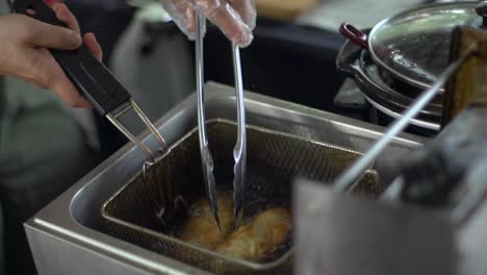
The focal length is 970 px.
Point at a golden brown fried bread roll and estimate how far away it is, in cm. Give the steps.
Position in the image: (258, 235)
Edge pixels: (222, 253), (290, 217)
Apparent size = √((290 − 222)² + (253 − 217)²) = 77 px
True size ≈ 8.0 cm
Distance from the camera = focal length × true size ÷ apparent size = 970 × 8.0 ÷ 77 = 100.8 cm
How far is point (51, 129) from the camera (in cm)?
123.3
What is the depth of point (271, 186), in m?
1.086
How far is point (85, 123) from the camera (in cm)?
129.9
